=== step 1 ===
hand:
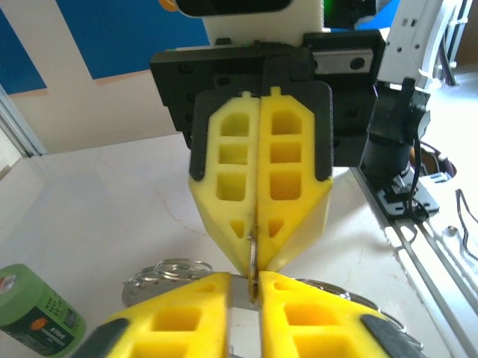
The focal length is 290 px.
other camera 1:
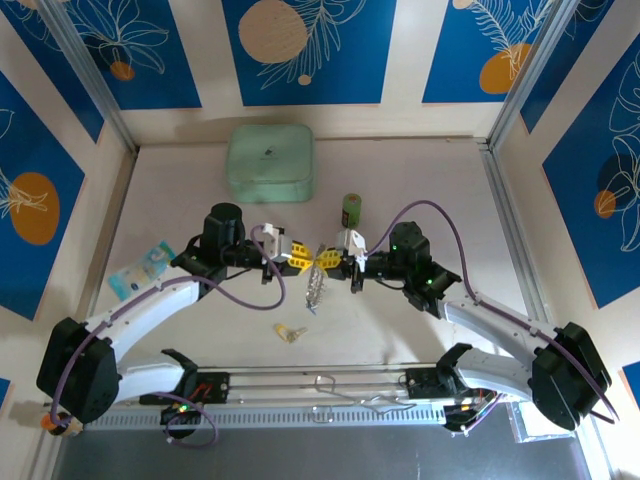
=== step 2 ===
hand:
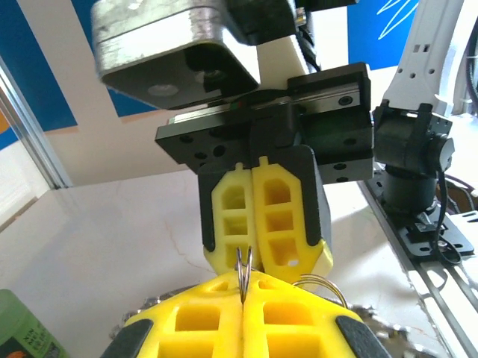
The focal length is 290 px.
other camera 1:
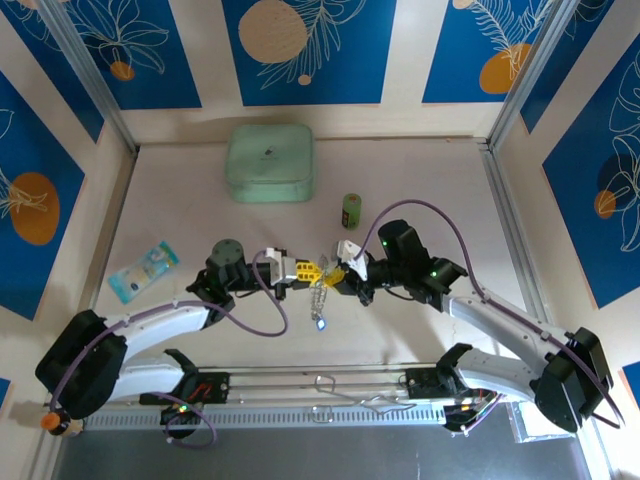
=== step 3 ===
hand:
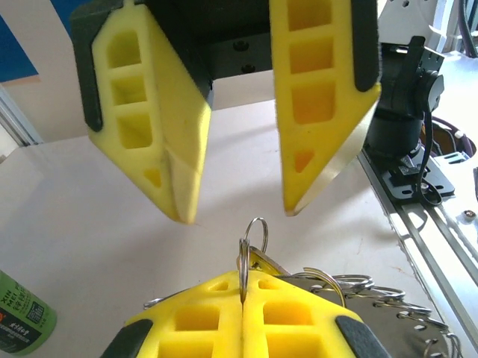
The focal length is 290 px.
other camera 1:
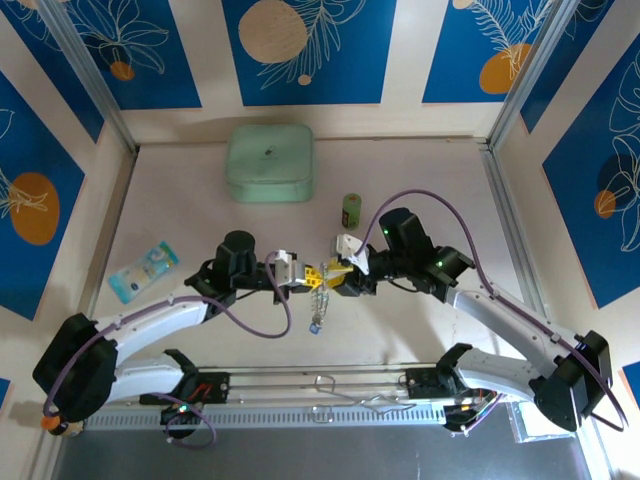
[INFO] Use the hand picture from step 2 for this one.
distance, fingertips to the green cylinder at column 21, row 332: 28 centimetres.
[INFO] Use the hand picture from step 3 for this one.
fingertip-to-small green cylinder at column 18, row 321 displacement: Left 21 centimetres, then down 17 centimetres, then forward 12 centimetres.
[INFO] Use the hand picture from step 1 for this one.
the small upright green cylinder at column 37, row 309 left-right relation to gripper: Left.
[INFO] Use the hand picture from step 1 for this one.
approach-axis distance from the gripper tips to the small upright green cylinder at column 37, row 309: 12 centimetres.
